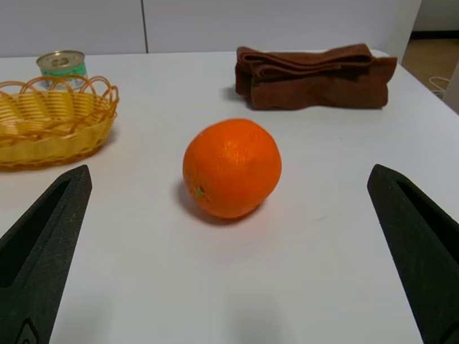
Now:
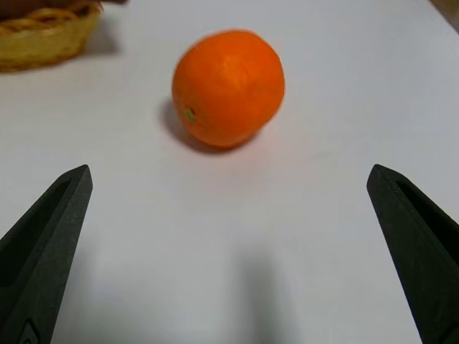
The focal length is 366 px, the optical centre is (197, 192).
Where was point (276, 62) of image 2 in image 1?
[271, 143]
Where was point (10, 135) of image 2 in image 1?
hidden
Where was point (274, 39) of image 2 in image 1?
[273, 119]
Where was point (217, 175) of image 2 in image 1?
[228, 246]
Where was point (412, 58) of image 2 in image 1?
[401, 124]
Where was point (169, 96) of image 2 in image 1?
[181, 178]
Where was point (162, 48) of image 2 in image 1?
[172, 136]
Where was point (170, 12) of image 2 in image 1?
[178, 104]
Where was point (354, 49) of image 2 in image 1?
[346, 122]
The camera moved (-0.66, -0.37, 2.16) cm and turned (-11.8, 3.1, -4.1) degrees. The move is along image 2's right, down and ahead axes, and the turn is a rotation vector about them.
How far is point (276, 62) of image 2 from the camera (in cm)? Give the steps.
Match in image 1: (271, 143)
Lens distortion: small
With the camera's turn undone = (271, 143) rotated by (11.8, -3.1, 4.1) degrees = (260, 69)
Shift in x = 260 - 276 = -16 px
Pixels from centre = 260 - 197 = 63 px
Depth = (focal length * move right - pixels from centre * move ahead) / shift = (366 * (-0.66) - 63 * 2.16) / (-16) = (-241.56 - 136.08) / (-16) = -377.64 / (-16) = 23.6 cm
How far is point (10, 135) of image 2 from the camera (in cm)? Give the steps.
Match in image 1: hidden, so can't triangulate
Depth ~ 26.6 cm
